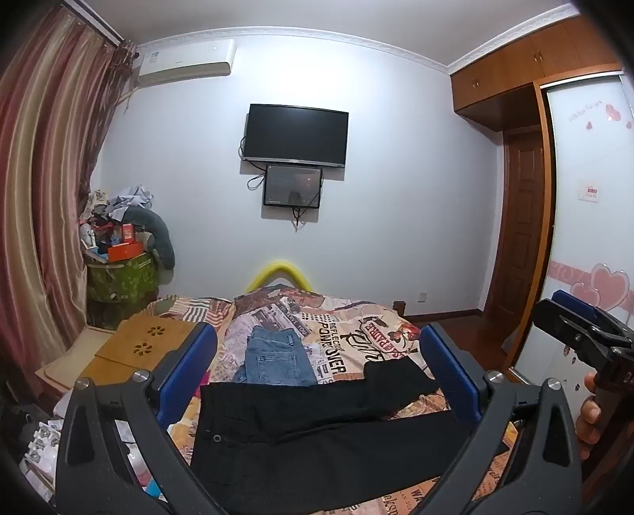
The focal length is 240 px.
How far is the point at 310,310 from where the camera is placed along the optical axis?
97.6 centimetres

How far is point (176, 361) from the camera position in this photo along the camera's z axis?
8.0 centimetres

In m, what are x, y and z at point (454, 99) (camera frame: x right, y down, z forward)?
(1.305, -1.504, 1.714)

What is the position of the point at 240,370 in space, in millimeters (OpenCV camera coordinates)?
(-222, 329, 620)

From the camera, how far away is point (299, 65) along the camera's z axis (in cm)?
149.0

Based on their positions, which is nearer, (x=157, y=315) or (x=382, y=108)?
(x=157, y=315)

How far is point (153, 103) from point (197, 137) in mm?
594

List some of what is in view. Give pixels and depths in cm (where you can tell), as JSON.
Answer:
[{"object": "cluttered green bin", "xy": [119, 273], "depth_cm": 116.8}, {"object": "printed bedspread", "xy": [357, 336], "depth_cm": 86.1}, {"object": "wardrobe", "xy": [586, 197]}, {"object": "wooden lap desk", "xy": [138, 348], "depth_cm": 64.0}]

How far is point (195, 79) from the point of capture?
1.37 metres

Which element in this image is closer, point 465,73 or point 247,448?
point 247,448

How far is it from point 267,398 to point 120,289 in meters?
1.36

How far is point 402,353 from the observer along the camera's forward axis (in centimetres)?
75.5

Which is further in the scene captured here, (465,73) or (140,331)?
(465,73)

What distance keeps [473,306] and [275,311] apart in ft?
7.61

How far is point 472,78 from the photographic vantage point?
1.38 metres

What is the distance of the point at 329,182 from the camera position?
1.73 metres

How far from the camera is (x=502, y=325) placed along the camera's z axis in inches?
72.33

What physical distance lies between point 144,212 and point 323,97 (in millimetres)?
1562
